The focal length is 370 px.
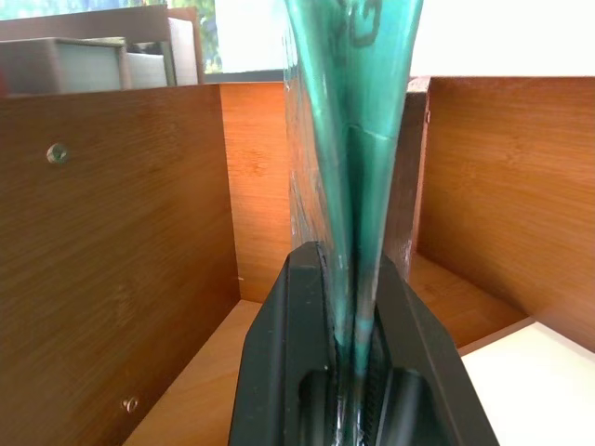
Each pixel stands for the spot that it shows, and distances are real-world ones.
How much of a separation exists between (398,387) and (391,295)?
0.017 meters

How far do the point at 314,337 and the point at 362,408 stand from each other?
0.062ft

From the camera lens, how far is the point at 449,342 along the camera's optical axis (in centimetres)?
6.6

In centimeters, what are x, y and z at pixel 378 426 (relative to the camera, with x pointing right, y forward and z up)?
(1.4, 6.4, -3.6)

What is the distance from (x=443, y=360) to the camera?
0.205 ft

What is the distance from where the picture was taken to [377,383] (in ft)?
0.208

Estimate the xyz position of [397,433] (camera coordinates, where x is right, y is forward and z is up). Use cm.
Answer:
(1.7, 6.3, -3.6)

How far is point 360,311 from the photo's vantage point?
0.213 feet

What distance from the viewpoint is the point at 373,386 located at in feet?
0.214

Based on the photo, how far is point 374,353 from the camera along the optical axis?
6.6 centimetres

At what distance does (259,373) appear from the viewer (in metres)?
0.060

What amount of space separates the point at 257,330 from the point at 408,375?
27 mm

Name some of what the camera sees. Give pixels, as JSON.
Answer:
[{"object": "book", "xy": [348, 138]}]

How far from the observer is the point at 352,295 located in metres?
0.066
